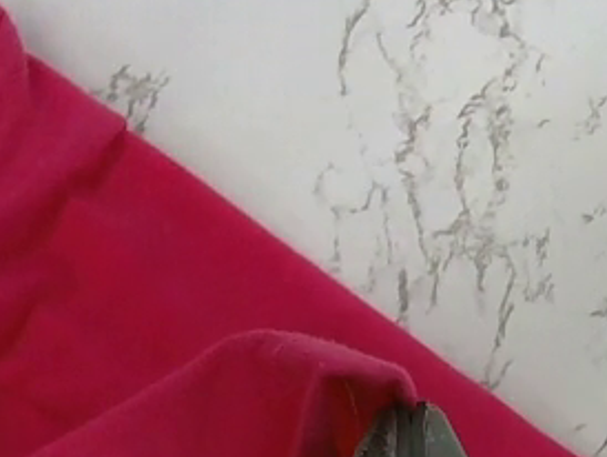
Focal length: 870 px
The real-world distance between the spot at x=532, y=165 and the spot at x=577, y=65 is approximately 4 cm.
The depth of the spot at x=539, y=61 is 25 cm.
From the lens, the spot at x=198, y=54 is about 23 cm away.
The spot at x=532, y=165 lies at roughly 24 cm from the camera.
From the viewpoint of this photo, the spot at x=577, y=65 is 25 cm away.
The spot at x=3, y=225 sits 19 cm from the camera.
The camera is separated from the spot at x=433, y=316 by 22 cm.
A straight line from the spot at x=3, y=225 to the spot at x=140, y=9 would be 7 cm long.
